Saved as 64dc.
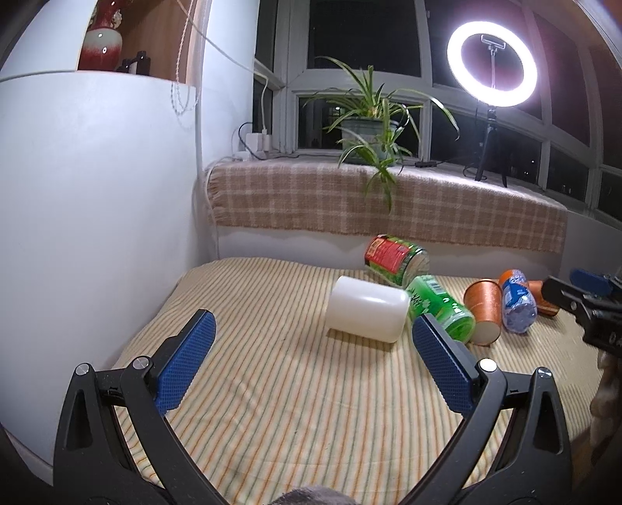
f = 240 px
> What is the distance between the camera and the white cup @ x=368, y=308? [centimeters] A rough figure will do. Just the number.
27
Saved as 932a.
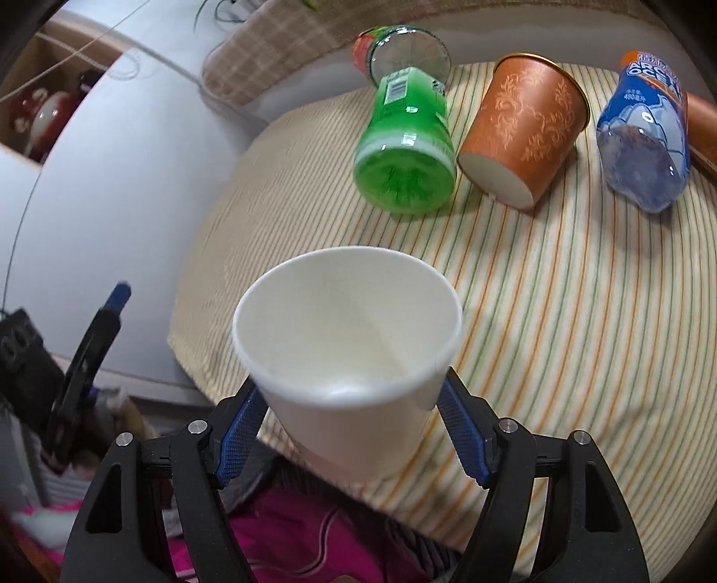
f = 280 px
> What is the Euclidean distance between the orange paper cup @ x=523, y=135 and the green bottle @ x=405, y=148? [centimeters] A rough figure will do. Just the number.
6
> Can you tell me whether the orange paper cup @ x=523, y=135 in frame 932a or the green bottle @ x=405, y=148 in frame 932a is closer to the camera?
orange paper cup
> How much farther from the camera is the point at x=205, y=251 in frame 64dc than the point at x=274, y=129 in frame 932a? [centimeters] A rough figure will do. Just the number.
13
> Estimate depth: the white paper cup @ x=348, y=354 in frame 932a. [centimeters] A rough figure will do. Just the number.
13
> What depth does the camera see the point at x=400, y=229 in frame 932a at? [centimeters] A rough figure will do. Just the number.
19
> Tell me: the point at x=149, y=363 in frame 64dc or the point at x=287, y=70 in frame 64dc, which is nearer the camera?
point at x=149, y=363 in frame 64dc
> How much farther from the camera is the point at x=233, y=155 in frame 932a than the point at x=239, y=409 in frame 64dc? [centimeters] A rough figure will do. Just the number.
31
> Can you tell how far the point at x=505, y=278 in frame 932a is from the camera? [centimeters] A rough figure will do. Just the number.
14
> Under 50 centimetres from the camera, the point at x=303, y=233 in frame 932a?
yes
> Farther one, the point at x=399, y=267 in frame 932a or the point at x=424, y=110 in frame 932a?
point at x=424, y=110 in frame 932a
